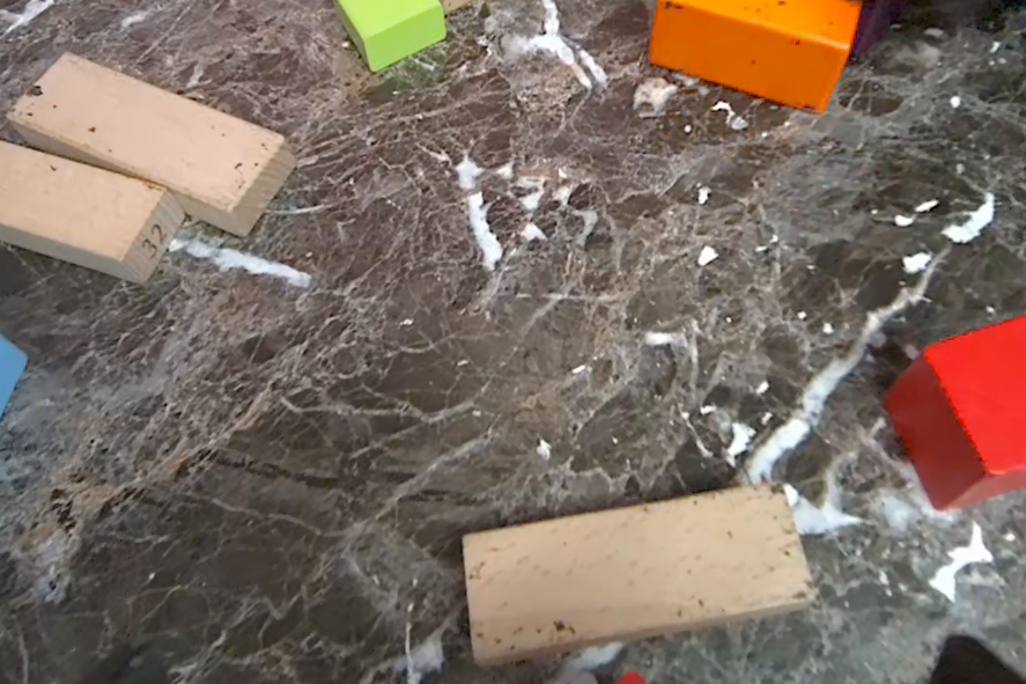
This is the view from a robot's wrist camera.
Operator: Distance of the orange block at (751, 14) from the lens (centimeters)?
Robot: Close to 23.5 centimeters.
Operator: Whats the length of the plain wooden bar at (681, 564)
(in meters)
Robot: Maybe 0.074 meters.
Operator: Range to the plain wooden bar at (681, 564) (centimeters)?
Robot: It's about 17.2 centimeters away.
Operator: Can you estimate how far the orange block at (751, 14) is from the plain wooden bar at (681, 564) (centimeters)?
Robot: About 14.9 centimeters apart.
